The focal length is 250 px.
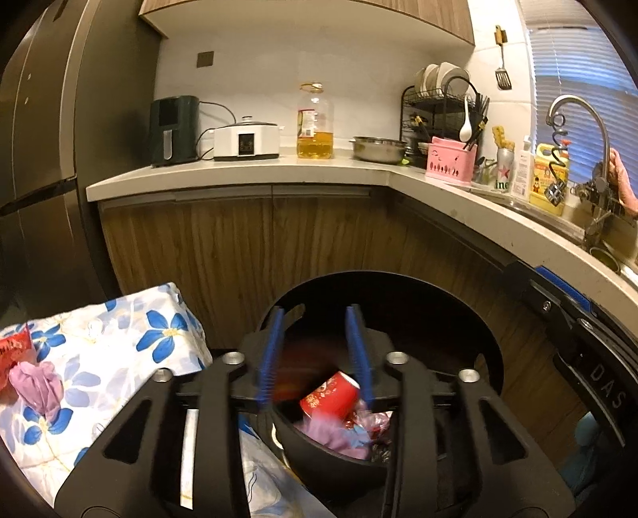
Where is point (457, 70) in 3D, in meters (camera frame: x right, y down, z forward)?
(0.601, -0.785, 0.680)

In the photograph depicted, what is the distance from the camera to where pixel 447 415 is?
62 mm

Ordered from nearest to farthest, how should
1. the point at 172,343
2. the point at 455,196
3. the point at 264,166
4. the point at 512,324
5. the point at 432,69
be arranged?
1. the point at 172,343
2. the point at 512,324
3. the point at 455,196
4. the point at 264,166
5. the point at 432,69

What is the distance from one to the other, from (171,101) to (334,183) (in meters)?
0.777

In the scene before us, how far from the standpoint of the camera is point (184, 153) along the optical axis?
820mm

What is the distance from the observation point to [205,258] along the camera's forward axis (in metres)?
0.703

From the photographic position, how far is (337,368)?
35.4cm

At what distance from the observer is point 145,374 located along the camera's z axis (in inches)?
7.95

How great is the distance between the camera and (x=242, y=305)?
2.634 feet

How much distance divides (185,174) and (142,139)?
0.606m

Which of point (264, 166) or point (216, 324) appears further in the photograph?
point (216, 324)

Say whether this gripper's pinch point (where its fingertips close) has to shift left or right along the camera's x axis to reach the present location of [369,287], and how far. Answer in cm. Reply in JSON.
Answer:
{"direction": "right", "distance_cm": 6.5}

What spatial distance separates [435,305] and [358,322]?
0.648 feet

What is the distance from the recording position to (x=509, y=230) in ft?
0.895

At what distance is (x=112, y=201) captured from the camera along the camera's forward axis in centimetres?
55.5

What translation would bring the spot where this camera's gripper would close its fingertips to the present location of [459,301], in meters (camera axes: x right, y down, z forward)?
(0.159, 0.018, 0.102)

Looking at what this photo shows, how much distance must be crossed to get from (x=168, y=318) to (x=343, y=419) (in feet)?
1.001

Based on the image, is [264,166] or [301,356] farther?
[264,166]

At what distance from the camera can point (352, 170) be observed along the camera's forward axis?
65.5cm

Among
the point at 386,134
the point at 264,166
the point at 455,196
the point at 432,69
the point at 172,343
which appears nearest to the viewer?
the point at 172,343

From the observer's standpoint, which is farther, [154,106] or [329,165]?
[154,106]

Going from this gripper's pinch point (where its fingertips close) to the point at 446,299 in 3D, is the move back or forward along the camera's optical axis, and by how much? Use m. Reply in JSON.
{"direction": "forward", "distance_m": 0.117}

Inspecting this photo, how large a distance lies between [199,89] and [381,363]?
4.313ft

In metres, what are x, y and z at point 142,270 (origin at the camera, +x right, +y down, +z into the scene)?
(-0.595, 0.056, 0.677)

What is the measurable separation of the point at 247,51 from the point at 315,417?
1392mm

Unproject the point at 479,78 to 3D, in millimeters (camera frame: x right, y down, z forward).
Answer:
(780, -839, 729)

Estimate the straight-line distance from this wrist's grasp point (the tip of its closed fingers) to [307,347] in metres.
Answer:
0.184
